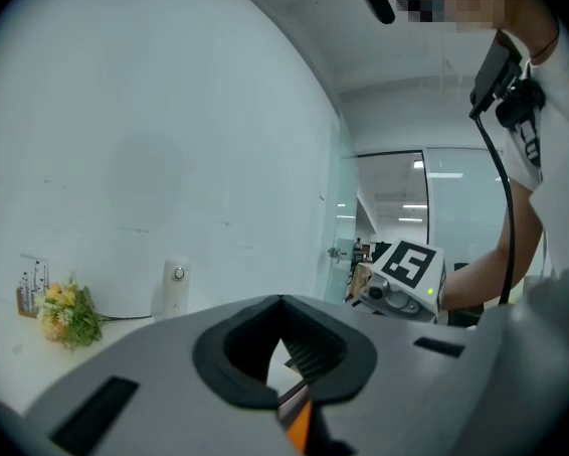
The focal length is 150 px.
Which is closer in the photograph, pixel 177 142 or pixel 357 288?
pixel 177 142

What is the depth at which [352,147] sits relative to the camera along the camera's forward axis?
4.716 feet

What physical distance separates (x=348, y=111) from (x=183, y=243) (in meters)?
2.535

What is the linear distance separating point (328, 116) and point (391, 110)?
1282mm

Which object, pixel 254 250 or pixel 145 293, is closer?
pixel 145 293

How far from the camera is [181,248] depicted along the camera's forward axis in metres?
0.382

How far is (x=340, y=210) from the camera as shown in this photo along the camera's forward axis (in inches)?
44.99

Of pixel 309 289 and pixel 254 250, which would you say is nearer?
pixel 254 250

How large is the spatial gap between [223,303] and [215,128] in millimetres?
616

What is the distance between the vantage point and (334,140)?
117.8 cm

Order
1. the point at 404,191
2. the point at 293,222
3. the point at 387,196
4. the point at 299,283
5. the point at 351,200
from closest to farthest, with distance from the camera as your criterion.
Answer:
1. the point at 293,222
2. the point at 299,283
3. the point at 351,200
4. the point at 404,191
5. the point at 387,196

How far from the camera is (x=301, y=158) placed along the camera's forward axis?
817 mm

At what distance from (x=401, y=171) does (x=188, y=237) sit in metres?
4.569

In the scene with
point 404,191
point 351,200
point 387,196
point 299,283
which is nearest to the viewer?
point 299,283

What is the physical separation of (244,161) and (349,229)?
3.819 ft

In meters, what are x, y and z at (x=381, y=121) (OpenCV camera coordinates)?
(1.301, -1.392, 1.559)

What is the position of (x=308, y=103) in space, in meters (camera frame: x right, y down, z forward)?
(0.171, -0.852, 0.852)

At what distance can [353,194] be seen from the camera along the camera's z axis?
147.3cm

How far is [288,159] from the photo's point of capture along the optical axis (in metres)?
0.728

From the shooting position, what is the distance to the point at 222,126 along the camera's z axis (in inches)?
17.17

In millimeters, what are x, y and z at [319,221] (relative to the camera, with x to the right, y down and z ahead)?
(240, -41, 1037)

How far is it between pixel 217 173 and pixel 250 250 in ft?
1.018

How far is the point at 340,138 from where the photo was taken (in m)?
1.109
